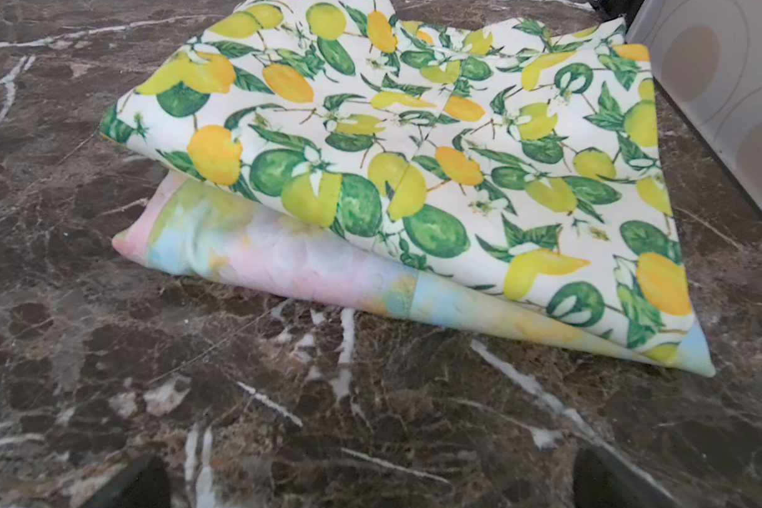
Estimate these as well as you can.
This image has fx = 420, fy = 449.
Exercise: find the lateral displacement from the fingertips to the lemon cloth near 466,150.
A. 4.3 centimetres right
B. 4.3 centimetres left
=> A
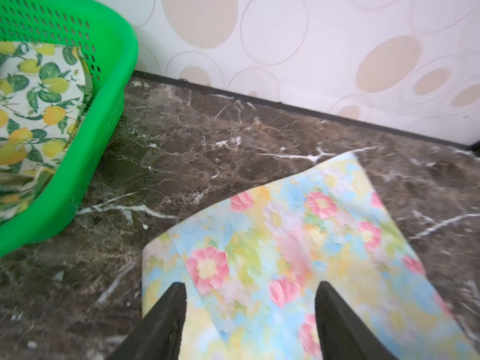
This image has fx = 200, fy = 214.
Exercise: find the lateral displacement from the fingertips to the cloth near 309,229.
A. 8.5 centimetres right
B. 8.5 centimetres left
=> A
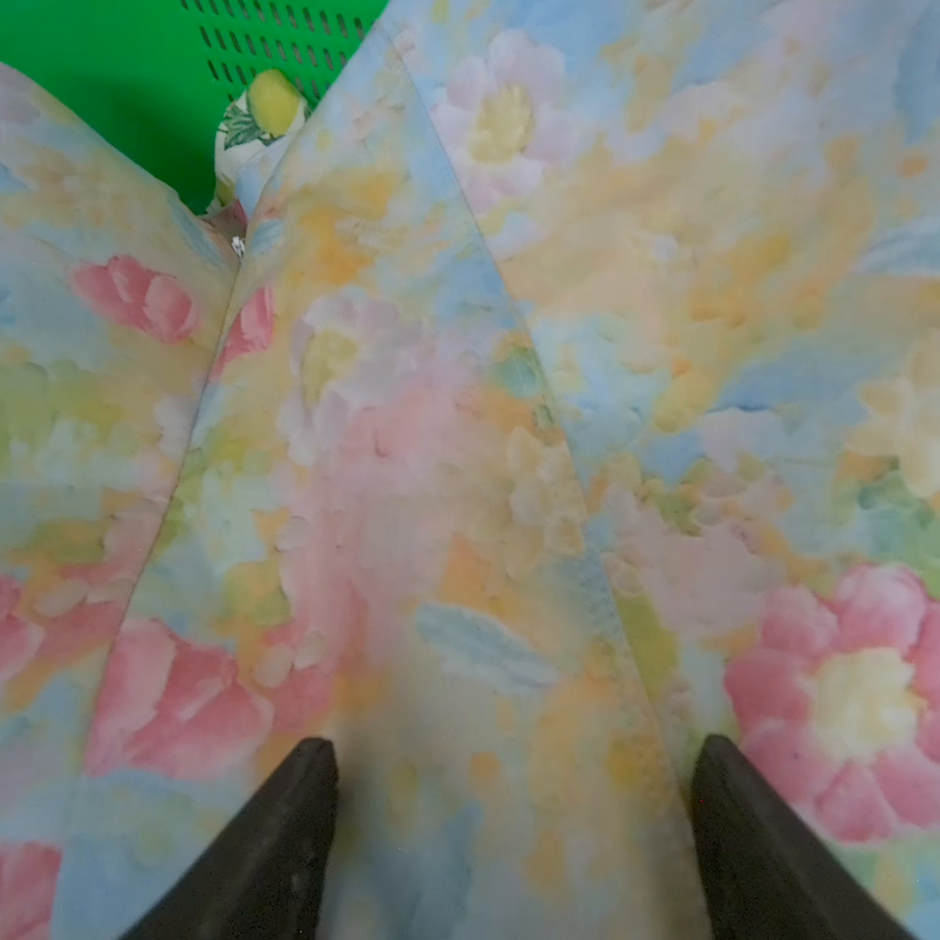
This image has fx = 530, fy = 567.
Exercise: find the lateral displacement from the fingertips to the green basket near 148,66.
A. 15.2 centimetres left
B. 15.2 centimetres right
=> A
